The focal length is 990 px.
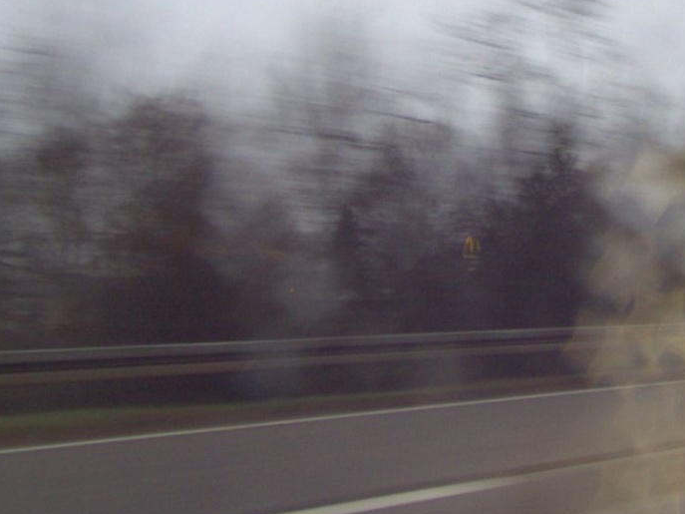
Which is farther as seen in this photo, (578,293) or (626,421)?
(578,293)

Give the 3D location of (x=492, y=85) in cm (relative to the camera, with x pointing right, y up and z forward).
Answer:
(257, 281, 1668)

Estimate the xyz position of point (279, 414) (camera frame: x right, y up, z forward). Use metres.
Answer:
(-0.62, -1.56, 10.35)

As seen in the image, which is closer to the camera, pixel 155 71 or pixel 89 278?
pixel 89 278

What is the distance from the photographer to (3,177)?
12782 millimetres

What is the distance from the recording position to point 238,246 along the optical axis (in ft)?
42.5

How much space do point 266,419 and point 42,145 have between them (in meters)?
4.94

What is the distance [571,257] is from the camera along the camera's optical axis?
18481mm

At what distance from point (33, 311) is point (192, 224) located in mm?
2628

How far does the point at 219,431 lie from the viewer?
9.32m

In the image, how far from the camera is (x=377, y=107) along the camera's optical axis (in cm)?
1800

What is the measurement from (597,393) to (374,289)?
572cm

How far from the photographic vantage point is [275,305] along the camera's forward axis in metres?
13.0

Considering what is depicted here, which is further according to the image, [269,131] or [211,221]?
[269,131]

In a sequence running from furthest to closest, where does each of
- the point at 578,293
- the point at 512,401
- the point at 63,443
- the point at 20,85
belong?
the point at 578,293 → the point at 20,85 → the point at 512,401 → the point at 63,443

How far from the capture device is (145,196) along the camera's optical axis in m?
12.7

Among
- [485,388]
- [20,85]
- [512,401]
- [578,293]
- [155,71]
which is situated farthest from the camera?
[578,293]

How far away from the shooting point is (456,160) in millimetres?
17100

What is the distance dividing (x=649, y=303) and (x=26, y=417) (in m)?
11.3

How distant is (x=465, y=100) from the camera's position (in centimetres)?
1795

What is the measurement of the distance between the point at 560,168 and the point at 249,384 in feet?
22.7

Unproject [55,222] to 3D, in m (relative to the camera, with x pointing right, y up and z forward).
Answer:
(-3.26, 0.39, 12.01)

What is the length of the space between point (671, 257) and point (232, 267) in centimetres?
969
